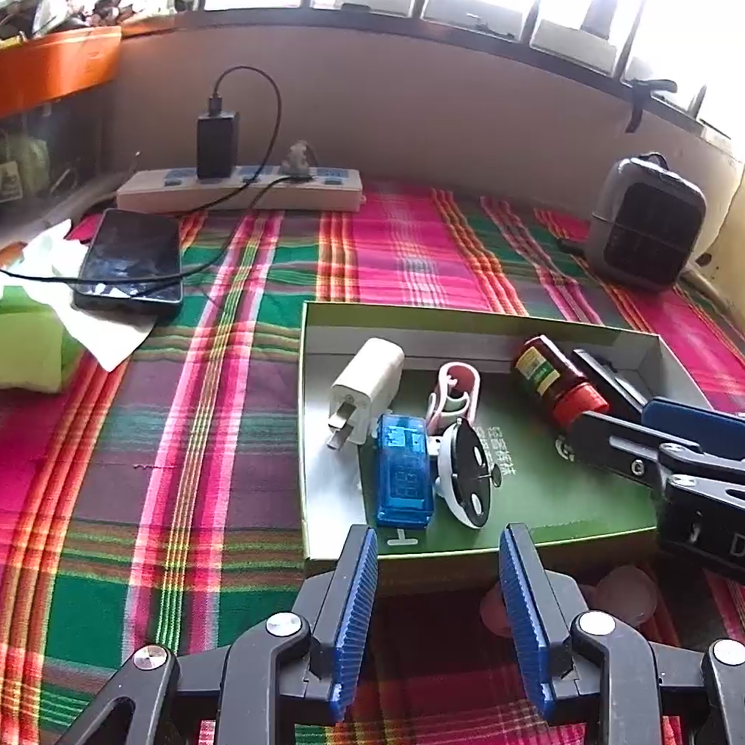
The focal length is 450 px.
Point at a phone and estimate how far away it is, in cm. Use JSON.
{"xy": [135, 247], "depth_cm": 26.1}
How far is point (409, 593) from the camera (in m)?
0.164
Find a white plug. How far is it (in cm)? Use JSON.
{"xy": [364, 390], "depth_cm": 18.8}
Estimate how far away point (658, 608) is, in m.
0.184
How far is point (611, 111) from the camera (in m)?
0.474
